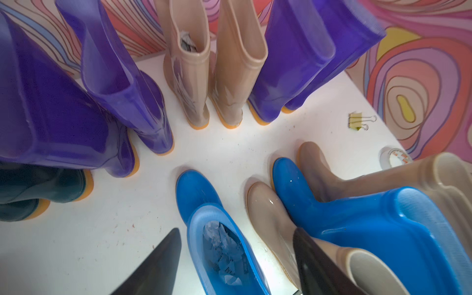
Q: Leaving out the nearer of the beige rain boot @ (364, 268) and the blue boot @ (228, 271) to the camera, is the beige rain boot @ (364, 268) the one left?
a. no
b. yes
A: a
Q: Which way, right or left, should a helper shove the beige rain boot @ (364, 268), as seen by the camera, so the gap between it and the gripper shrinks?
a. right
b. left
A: b
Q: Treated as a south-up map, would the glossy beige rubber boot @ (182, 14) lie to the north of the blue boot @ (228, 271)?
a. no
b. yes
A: a
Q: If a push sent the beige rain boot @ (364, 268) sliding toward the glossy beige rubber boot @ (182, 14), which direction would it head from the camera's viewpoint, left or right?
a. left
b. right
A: a
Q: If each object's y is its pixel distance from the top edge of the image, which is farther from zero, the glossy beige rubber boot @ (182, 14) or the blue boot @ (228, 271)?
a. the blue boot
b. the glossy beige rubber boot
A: a
